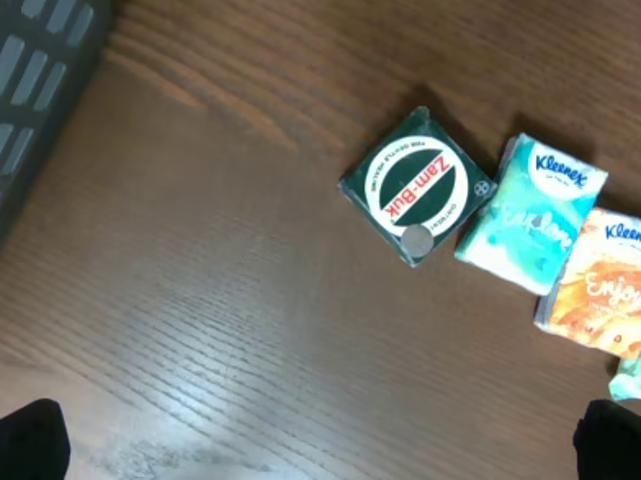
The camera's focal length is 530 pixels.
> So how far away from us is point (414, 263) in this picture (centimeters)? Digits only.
29.1
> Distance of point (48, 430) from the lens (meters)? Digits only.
0.092
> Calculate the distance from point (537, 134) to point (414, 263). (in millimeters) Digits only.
106
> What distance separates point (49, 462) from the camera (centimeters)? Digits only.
9.3
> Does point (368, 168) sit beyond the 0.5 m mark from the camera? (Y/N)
N
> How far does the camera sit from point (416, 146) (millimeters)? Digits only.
283
